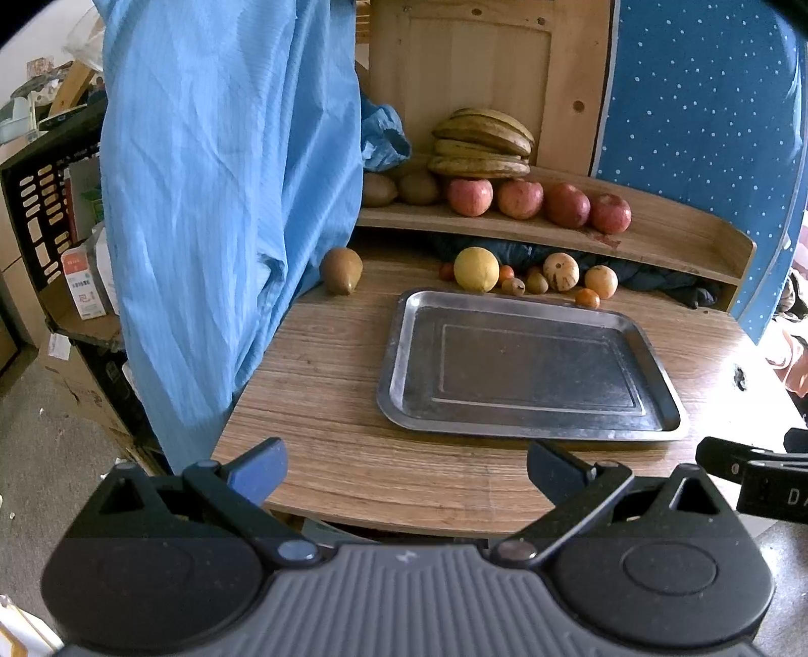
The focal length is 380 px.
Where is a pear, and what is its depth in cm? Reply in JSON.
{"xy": [341, 270], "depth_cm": 41.4}
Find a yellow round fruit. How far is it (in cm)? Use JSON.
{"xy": [476, 269], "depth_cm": 43.2}
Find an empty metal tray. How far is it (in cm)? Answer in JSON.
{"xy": [657, 419], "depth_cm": 30.8}
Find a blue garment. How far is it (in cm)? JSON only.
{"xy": [217, 202], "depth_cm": 25.3}
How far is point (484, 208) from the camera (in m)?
0.47
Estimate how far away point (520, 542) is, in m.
0.06
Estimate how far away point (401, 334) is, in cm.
36.8
